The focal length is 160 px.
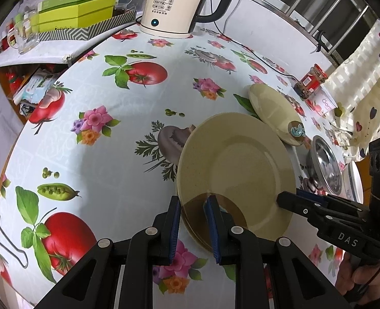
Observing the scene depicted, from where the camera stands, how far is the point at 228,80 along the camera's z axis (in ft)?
0.91

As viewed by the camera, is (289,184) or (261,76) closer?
(289,184)

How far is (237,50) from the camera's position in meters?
0.41

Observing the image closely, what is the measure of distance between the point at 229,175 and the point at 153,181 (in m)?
0.07

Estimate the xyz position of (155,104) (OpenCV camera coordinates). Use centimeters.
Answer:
(-4.5, -6.5, 19.4)

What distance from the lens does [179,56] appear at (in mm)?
268

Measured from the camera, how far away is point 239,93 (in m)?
0.27

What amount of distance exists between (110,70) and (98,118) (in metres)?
0.10

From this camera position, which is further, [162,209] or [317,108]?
[317,108]

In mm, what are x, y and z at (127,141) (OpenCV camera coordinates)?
(-67, -14, 160)

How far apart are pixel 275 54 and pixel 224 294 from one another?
80.8 cm

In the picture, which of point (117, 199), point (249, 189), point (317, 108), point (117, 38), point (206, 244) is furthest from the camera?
point (317, 108)

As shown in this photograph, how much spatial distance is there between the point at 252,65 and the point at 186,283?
498mm

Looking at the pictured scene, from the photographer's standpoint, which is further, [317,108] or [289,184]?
[317,108]

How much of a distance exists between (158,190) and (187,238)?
0.06 m

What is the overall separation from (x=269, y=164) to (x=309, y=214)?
0.08 metres

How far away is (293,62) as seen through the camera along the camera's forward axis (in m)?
0.52

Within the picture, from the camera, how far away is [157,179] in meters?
0.15

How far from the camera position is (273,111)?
0.889 ft

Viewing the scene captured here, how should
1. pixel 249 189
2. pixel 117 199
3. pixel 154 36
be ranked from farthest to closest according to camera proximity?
pixel 154 36, pixel 249 189, pixel 117 199

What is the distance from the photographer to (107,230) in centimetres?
11.6

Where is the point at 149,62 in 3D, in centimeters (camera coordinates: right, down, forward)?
(-7.2, -16.1, 23.4)

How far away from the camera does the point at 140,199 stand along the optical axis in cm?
13.9
